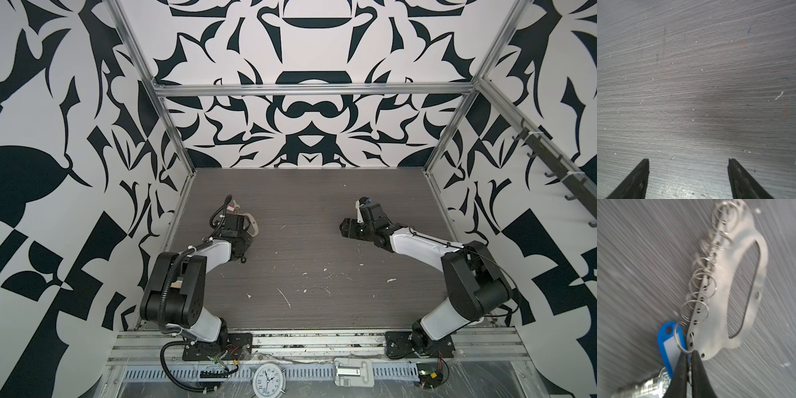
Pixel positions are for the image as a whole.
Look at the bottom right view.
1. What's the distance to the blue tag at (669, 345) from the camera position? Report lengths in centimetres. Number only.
8.8
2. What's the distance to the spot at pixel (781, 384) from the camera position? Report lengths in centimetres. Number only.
18.3
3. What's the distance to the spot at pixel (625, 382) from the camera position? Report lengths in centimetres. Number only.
8.2
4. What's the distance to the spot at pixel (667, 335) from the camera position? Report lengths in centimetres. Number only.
8.8
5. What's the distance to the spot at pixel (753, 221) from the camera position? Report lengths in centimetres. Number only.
12.7
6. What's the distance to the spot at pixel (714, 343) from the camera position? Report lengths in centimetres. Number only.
11.4
